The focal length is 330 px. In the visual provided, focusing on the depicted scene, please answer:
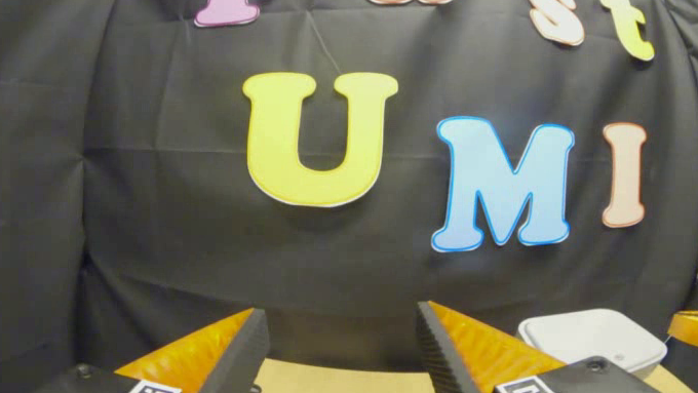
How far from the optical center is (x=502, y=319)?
653 mm

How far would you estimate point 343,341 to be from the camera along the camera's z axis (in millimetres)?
677

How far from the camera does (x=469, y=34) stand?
1.963 ft

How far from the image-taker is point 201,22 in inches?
25.47

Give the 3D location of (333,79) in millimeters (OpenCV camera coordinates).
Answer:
(-32, -280, 651)

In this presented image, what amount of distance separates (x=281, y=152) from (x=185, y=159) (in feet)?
0.757

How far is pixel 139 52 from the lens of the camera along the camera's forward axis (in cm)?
66.4

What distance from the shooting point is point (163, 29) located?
659 millimetres

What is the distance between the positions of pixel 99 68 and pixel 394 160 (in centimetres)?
87.3

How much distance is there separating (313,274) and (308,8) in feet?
2.241

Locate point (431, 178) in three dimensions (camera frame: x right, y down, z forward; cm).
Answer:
(16.9, -4.1, 65.5)

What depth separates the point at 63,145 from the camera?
627 millimetres

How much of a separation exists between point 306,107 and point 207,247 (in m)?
0.412

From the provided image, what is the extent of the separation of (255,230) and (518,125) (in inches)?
24.33

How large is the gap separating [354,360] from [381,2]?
36.85 inches

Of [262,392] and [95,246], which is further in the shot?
[95,246]

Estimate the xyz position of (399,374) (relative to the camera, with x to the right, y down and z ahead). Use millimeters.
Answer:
(123, 480, 667)

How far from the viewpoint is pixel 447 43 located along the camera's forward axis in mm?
614

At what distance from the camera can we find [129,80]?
2.193ft
